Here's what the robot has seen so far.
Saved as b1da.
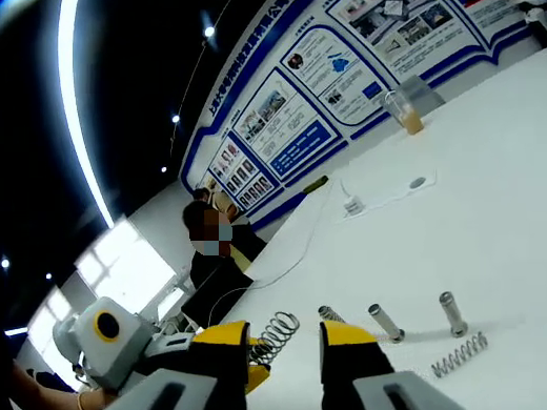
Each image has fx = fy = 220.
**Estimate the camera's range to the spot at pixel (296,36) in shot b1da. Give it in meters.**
about 1.76 metres

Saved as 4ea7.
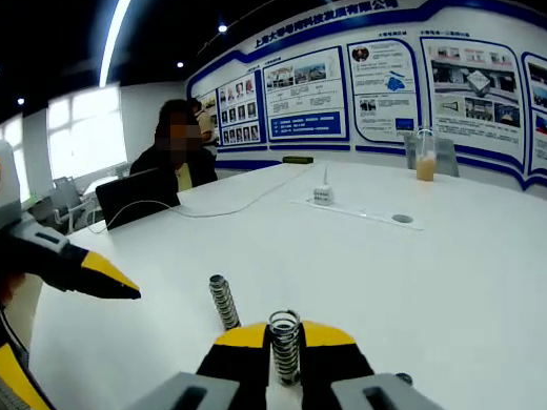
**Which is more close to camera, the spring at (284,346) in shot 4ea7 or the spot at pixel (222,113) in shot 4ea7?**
the spring at (284,346) in shot 4ea7

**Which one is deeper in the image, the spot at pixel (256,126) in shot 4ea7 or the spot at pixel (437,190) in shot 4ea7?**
the spot at pixel (256,126) in shot 4ea7

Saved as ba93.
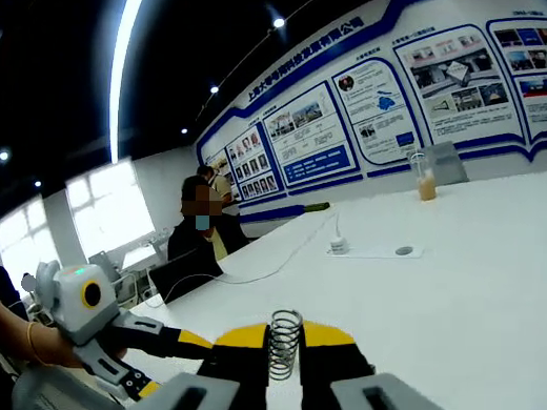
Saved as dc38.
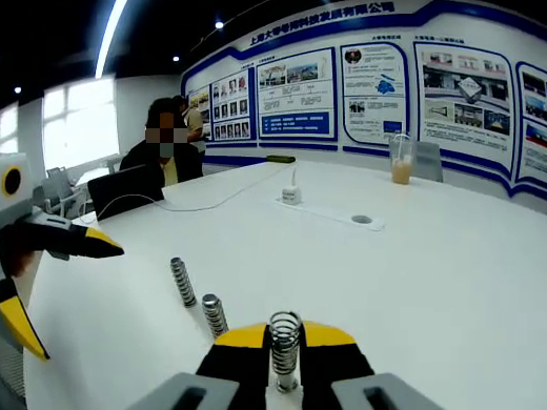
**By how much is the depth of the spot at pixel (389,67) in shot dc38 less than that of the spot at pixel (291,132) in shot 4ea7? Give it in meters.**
1.12 metres

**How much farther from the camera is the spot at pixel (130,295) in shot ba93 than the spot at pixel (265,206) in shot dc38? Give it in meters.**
1.35 metres

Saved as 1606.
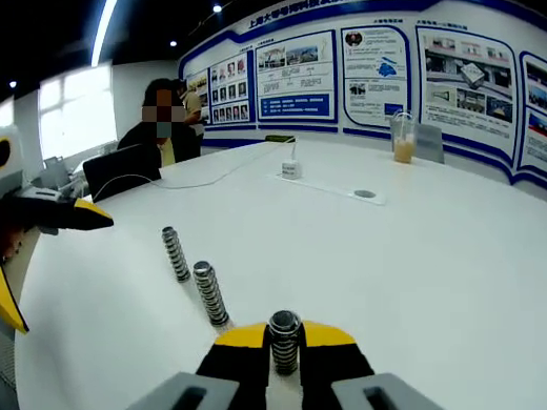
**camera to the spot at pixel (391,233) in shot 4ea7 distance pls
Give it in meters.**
about 0.31 metres

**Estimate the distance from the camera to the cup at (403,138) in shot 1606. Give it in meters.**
about 0.62 metres

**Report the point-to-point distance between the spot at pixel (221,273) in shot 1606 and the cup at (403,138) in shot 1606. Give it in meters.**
about 0.70 metres

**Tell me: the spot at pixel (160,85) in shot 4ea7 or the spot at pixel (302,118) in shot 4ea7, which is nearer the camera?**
the spot at pixel (302,118) in shot 4ea7

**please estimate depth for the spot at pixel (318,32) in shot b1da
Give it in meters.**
about 1.63 metres

